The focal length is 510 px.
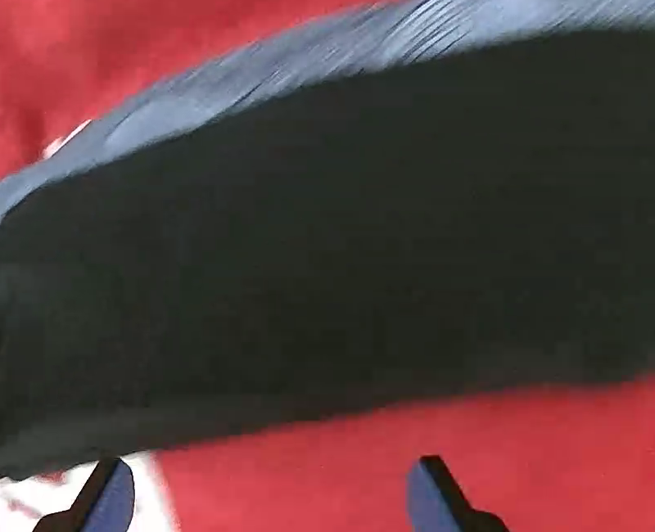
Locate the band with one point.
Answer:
(527, 17)

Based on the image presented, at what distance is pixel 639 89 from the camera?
0.618ft

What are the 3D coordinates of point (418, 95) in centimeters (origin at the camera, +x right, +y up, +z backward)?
(4.3, 8.0, -22.4)

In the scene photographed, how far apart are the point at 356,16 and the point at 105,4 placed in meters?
0.138

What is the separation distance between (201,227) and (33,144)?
9.15 inches

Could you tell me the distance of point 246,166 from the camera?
0.830 ft

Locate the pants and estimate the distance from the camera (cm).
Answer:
(404, 238), 21.4 cm

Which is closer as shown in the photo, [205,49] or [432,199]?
[432,199]

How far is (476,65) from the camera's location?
218 millimetres

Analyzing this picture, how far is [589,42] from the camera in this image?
0.200m

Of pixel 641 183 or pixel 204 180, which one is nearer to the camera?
pixel 641 183

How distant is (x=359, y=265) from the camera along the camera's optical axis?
8.60 inches

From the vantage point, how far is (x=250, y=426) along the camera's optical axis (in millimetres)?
216

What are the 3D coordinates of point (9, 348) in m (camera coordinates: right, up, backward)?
(-0.218, -0.051, -0.295)

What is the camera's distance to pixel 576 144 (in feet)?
0.643

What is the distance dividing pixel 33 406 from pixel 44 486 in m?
0.055

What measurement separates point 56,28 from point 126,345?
19.8cm

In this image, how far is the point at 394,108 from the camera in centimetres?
22.7
